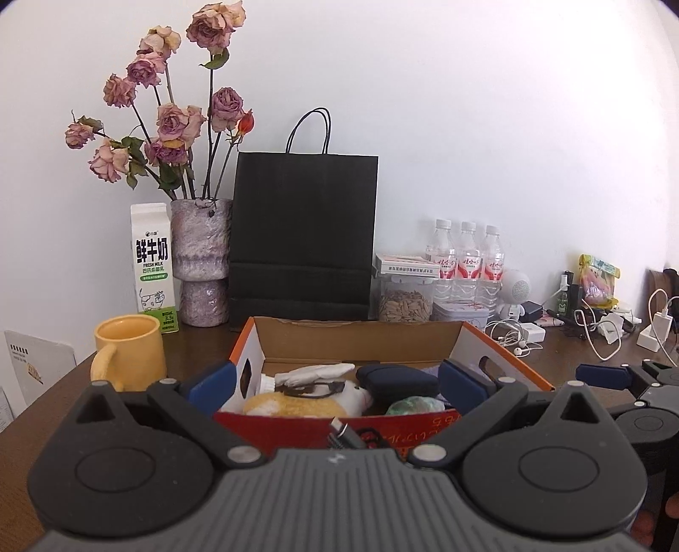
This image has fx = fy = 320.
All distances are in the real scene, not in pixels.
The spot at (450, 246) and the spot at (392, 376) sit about 417 mm from each other.
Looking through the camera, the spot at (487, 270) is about 646 mm away.
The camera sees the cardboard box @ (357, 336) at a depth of 461 mm.
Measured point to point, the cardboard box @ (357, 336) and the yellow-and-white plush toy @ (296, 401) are 205 mm apart.
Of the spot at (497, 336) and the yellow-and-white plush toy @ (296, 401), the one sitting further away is the spot at (497, 336).
